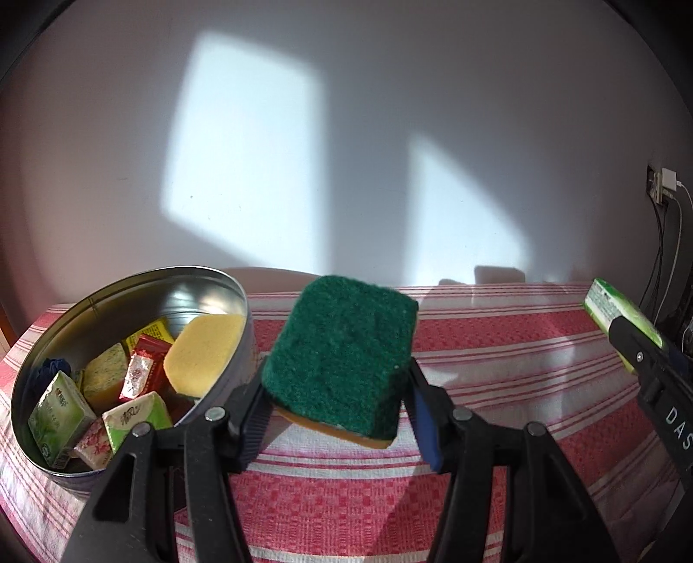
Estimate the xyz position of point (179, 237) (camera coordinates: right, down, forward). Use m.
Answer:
(-0.216, -0.079, 0.307)

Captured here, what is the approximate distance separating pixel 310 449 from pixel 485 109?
0.390m

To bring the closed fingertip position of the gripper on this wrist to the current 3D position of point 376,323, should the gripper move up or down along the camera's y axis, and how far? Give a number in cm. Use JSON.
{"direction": "up", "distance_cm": 2.4}

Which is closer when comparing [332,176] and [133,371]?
[133,371]

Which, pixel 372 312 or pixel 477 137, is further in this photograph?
pixel 477 137

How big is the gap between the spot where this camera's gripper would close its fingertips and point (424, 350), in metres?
0.132

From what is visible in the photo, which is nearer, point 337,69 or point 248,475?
point 248,475

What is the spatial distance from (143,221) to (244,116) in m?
0.203

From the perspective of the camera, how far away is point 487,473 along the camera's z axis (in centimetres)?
4.8

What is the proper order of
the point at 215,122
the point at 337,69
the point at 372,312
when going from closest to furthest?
the point at 372,312 → the point at 337,69 → the point at 215,122

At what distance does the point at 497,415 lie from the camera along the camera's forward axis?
162 mm

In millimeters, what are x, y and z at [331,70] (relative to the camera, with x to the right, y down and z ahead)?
(-9, -247, 213)

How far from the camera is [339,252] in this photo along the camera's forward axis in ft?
1.067

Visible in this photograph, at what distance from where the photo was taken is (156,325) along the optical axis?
234 millimetres

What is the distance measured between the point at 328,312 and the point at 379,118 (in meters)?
0.249

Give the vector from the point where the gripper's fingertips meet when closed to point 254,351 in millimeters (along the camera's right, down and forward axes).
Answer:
(-57, 3, 42)

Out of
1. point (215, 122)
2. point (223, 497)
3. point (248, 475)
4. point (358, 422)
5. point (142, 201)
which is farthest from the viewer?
point (142, 201)

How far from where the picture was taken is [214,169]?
0.876 feet

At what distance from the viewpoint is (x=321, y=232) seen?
0.312m

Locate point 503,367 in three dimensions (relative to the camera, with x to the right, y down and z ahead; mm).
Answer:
(152, 66, 206)

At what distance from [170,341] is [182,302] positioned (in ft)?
0.211

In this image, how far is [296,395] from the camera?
0.281 feet

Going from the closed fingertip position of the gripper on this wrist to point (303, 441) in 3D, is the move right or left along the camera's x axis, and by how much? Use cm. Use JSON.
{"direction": "left", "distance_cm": 2.4}

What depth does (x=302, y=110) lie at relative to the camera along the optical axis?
9.37 inches

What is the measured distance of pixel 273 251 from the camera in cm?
32.3

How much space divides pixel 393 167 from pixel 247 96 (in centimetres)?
19.0

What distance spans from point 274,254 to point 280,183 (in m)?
0.090
